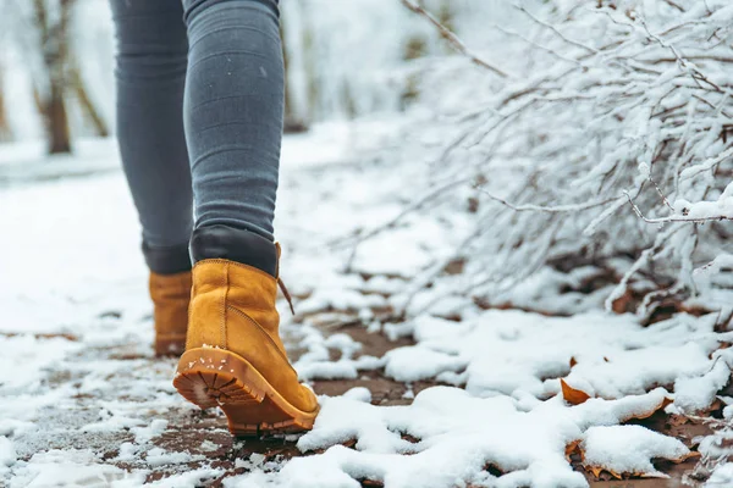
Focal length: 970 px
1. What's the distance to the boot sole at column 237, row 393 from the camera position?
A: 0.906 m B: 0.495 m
A
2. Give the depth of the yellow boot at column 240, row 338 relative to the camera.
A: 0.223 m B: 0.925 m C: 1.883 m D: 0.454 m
B
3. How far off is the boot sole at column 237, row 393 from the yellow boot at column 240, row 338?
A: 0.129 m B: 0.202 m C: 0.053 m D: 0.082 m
C
